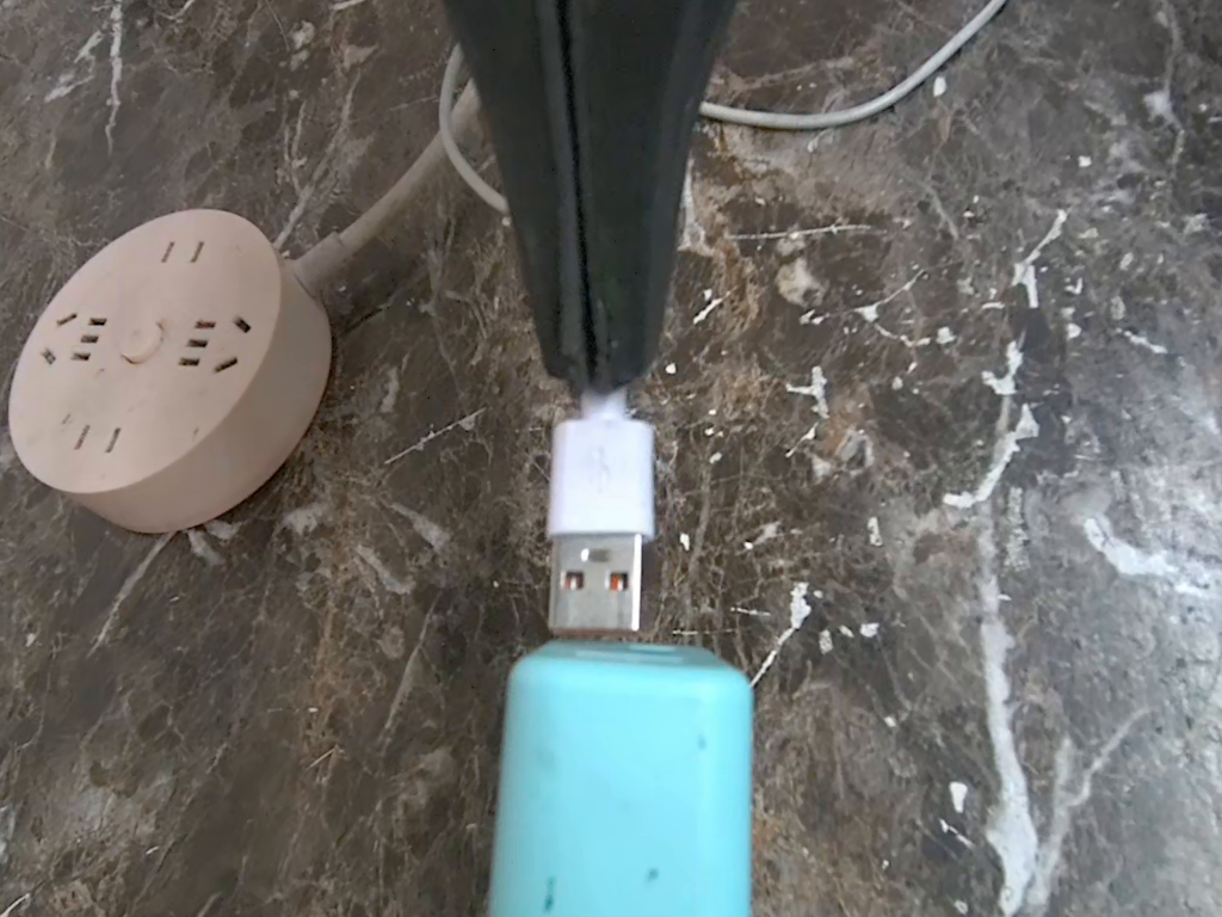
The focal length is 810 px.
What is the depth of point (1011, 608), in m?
0.187
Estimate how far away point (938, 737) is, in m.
0.181
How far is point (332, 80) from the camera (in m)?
0.332
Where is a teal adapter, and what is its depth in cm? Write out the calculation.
Position in the image: (619, 878)
Endpoints: (490, 901), (750, 903)
Span in pixels = sqrt((750 - 490)**2 + (903 - 901)**2) = 260 px
Actual span ~ 2.6 cm
Distance = focal length * actual span / span in pixels = 810 * 2.6 / 260 = 8.1 cm
